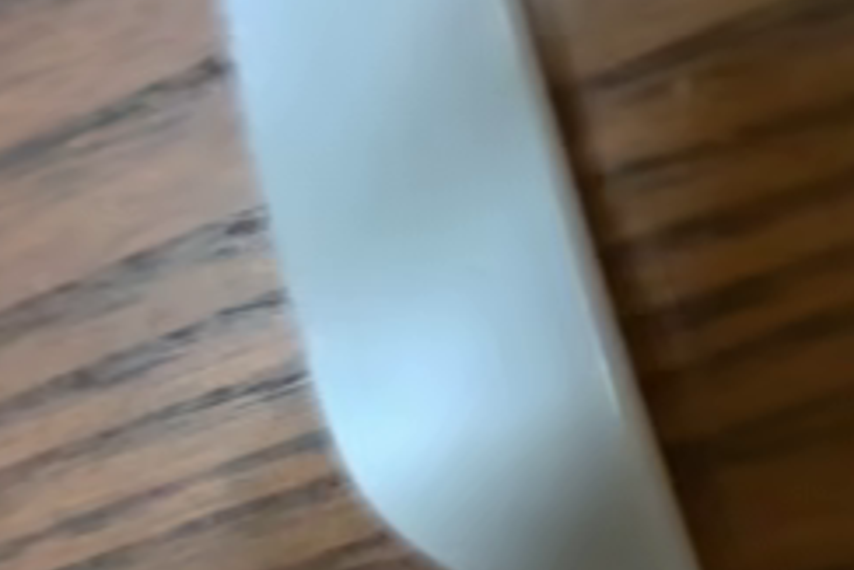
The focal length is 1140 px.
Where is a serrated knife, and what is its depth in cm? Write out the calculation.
Position in the image: (453, 316)
Endpoints: (367, 499), (642, 406)
Size in the image = √((642 − 367)² + (499 − 406)²) = 290 px
True size ≈ 2.2 cm
Distance = focal length × true size ÷ size in the image = 1140 × 2.2 ÷ 290 = 8.6 cm
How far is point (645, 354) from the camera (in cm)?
8.3
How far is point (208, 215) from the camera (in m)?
0.080
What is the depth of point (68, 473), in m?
0.086
